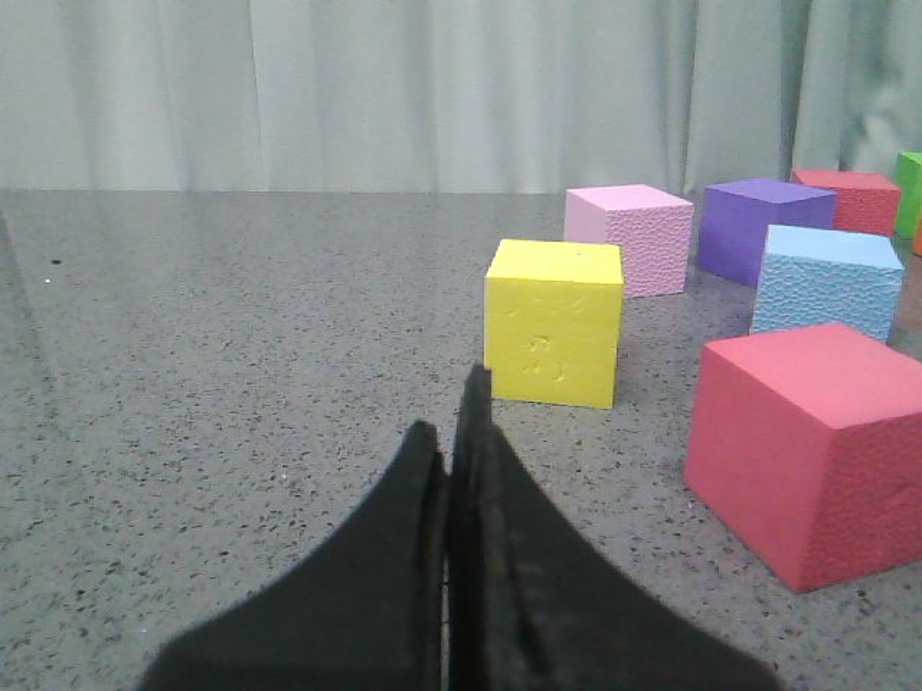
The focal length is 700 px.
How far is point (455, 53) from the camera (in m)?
0.711
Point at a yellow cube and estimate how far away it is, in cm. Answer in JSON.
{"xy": [555, 321], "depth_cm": 31.3}
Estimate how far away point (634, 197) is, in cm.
46.1
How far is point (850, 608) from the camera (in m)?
0.214
